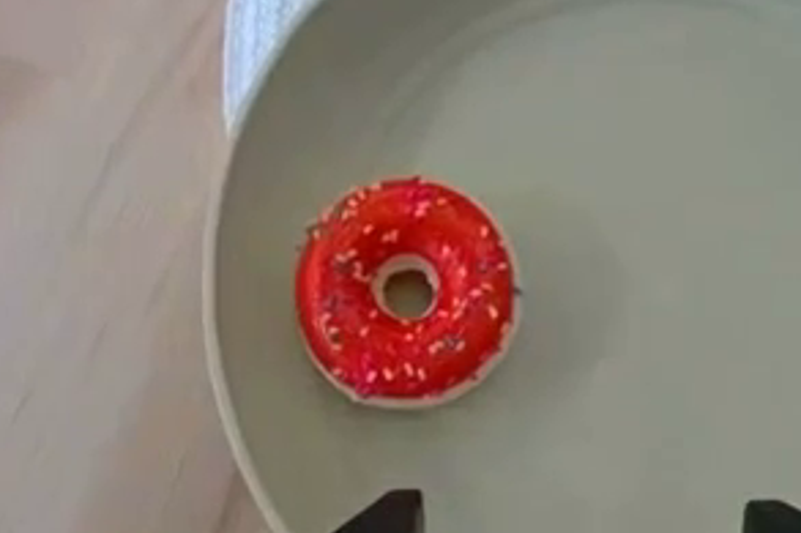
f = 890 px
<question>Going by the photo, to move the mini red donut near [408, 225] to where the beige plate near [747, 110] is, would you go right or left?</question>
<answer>Right.</answer>
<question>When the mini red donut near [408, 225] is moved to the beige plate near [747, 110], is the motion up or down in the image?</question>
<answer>Up.</answer>
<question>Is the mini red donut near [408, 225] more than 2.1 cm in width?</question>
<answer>Yes.</answer>
